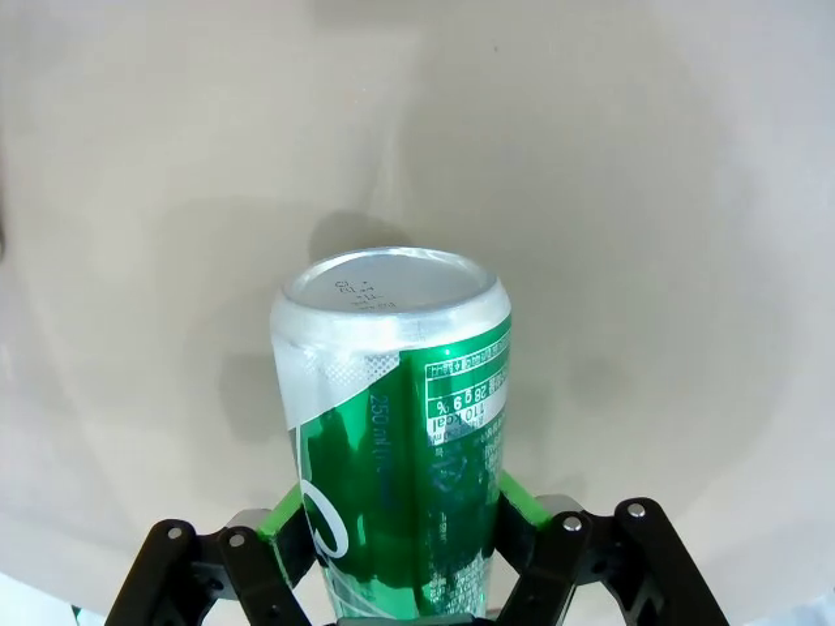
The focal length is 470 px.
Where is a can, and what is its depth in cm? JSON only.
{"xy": [393, 335], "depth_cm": 7.6}
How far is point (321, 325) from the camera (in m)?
0.078
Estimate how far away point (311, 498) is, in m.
0.095
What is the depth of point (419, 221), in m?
0.125
